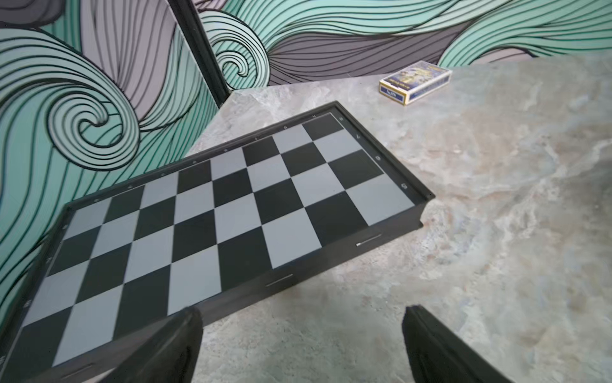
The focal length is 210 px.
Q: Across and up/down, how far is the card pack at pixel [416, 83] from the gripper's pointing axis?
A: Right 17.5 cm / up 8.2 cm.
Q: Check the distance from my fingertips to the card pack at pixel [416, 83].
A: About 35.8 cm.
